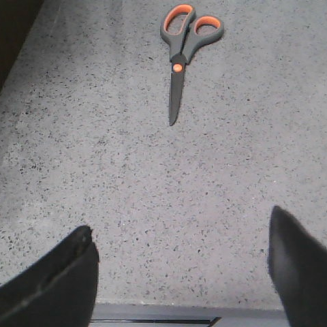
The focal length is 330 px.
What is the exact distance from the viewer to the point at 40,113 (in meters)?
0.343

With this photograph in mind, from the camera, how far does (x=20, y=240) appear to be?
0.274 metres

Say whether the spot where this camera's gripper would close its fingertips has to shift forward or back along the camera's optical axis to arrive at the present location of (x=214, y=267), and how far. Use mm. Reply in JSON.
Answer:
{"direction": "forward", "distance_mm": 152}

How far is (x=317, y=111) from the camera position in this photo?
1.205ft

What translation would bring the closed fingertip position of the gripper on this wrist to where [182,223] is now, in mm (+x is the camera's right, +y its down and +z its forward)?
(8, 22, 171)

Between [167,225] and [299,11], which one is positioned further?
[299,11]

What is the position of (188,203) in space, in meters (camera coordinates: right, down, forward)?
(0.022, 0.036, 0.298)

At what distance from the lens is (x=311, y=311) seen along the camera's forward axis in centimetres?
8.4

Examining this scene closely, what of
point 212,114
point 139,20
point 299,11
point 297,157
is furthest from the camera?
point 299,11

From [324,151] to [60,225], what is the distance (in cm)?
26.3

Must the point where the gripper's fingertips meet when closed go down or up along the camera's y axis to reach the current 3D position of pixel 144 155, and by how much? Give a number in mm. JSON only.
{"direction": "up", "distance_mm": 37}

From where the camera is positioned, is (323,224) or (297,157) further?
(297,157)

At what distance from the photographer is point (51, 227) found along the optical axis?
281 millimetres

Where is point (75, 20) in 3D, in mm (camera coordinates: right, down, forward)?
(-111, -179, 426)

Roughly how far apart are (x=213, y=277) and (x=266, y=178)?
0.355ft

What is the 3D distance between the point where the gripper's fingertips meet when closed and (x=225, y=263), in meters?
0.168

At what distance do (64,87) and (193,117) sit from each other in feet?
0.464

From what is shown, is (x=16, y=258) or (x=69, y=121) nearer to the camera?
(x=16, y=258)

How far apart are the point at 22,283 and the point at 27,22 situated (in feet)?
1.288

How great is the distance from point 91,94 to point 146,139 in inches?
3.26

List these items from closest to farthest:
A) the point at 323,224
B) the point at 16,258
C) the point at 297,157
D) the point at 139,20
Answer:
the point at 16,258, the point at 323,224, the point at 297,157, the point at 139,20

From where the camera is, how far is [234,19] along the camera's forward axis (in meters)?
0.451

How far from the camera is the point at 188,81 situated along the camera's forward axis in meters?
0.381

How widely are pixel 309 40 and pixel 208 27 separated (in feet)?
0.444

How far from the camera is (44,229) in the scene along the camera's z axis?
28.0 centimetres

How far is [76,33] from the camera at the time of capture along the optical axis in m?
0.414

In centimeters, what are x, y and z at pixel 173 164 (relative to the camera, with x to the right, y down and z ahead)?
(1.0, 0.2, 31.9)
